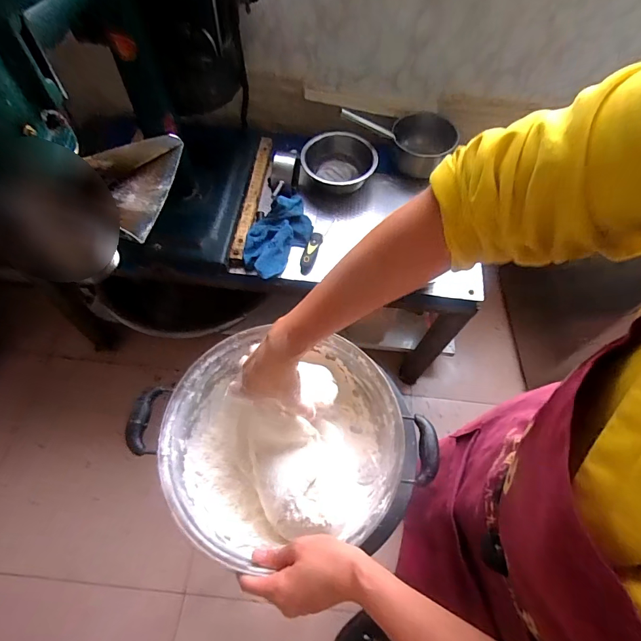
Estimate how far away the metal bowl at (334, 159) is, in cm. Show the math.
Edges: (300, 162), (378, 162)
Physical size ≈ 19.8 cm
Size in pixels = 378 - 300 = 78 px
Focal length ≈ 400 px
Depth = focal length × physical size / size in pixels = 400 × 19.8 / 78 = 101.5 cm
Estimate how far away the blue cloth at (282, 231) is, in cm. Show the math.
Edges: (302, 199), (245, 268)
Physical size ≈ 20.4 cm
Size in pixels = √((302 - 245)² + (268 - 199)²) = 89 px
Depth = focal length × physical size / size in pixels = 400 × 20.4 / 89 = 91.7 cm
